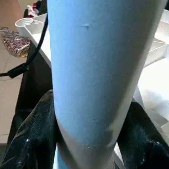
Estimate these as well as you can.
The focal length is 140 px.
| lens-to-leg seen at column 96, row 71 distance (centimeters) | 4.7 |
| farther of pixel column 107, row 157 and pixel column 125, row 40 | pixel column 107, row 157 |
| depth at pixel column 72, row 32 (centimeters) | 4.2 |
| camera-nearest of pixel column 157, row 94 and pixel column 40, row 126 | pixel column 40, row 126 |
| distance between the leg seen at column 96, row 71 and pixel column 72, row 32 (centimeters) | 1.5 |
